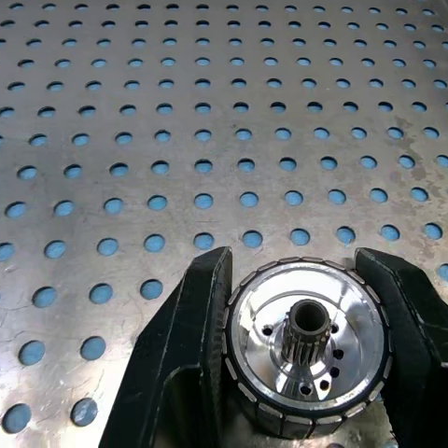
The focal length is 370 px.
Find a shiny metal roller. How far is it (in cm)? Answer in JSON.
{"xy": [305, 348], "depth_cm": 7.5}
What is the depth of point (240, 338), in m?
0.08
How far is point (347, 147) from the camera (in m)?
0.15
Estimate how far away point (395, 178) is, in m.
0.14
